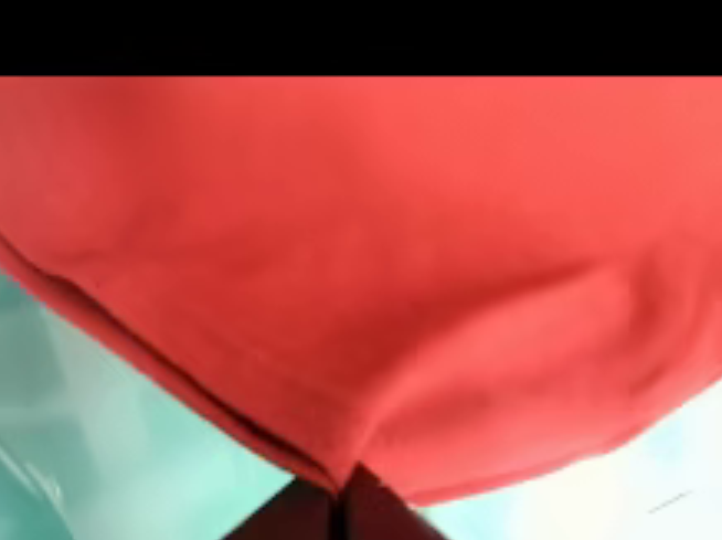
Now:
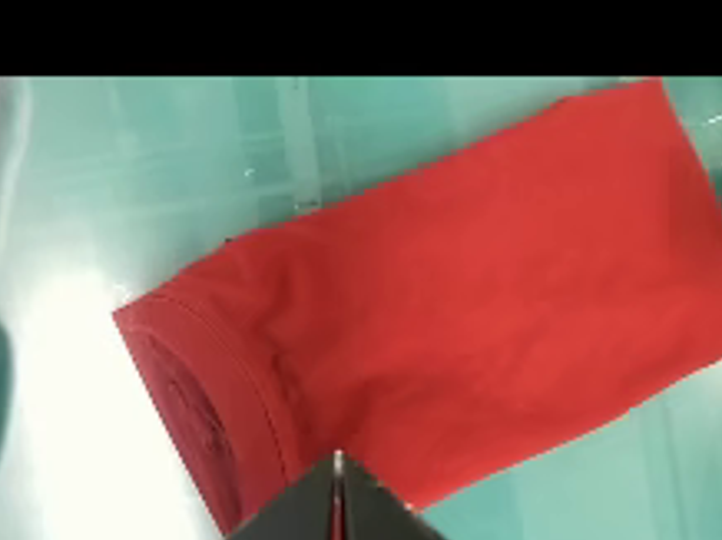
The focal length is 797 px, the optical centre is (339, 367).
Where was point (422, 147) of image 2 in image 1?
out of view
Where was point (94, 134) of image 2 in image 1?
out of view
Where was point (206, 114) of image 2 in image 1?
out of view
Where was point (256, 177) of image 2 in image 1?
out of view
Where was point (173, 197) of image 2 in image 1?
out of view
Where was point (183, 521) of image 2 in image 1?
out of view
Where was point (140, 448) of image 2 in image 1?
out of view
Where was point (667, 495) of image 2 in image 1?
out of view
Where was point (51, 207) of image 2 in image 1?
out of view
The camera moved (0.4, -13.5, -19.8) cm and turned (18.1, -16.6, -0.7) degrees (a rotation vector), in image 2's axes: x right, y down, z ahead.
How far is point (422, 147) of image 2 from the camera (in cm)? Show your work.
In image 1: out of view, so can't triangulate
Depth by eye ≈ 45.7 cm
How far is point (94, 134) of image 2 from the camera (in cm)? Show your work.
In image 1: out of view, so can't triangulate
Depth by eye ≈ 43.3 cm
